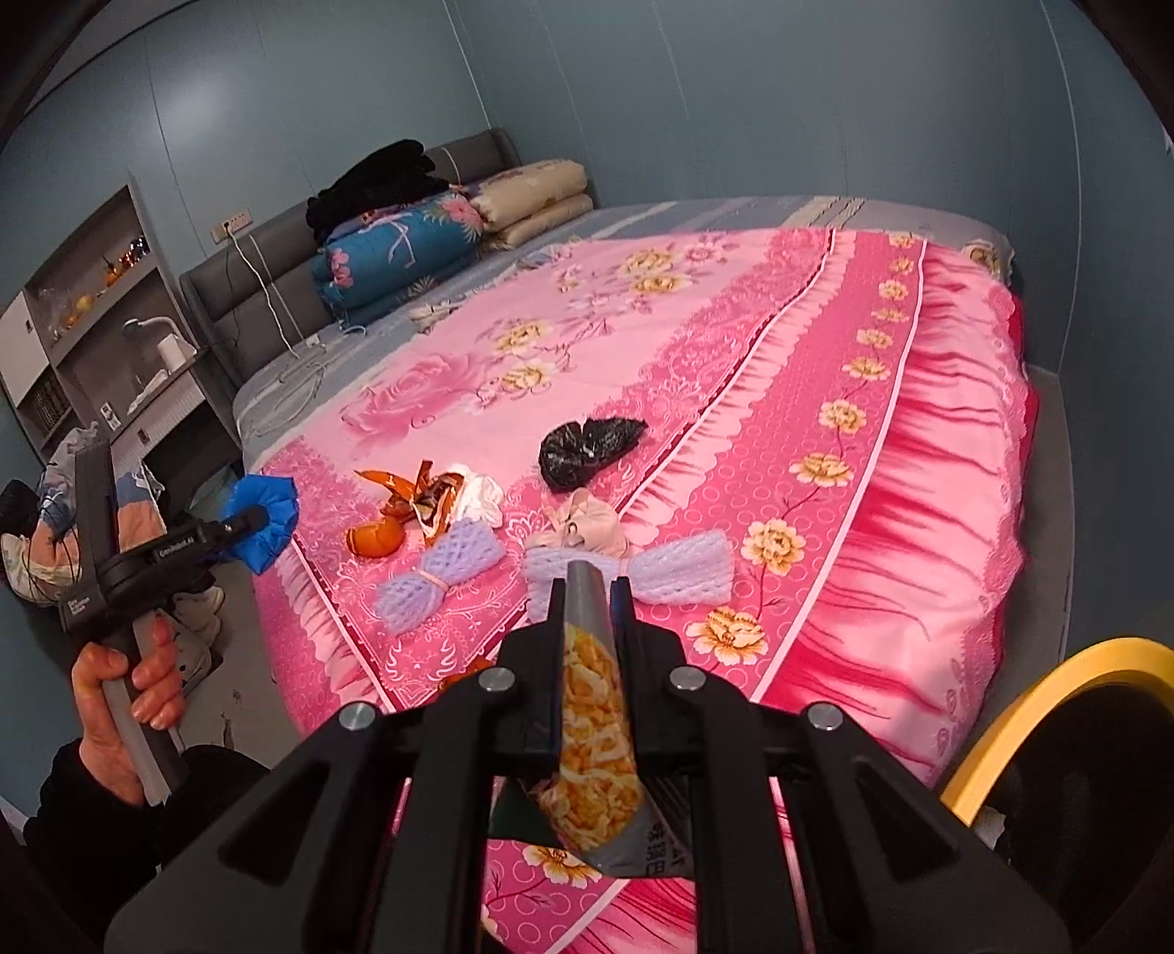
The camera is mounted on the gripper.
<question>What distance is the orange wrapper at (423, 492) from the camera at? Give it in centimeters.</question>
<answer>about 44.6 centimeters</answer>
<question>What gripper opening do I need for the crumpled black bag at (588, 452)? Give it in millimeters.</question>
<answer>about 53 millimeters</answer>
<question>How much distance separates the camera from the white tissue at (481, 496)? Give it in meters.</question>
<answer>about 0.430 meters</answer>
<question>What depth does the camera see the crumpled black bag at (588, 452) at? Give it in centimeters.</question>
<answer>about 44.0 centimeters</answer>
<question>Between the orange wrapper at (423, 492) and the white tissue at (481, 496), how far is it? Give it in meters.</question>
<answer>about 0.070 meters</answer>
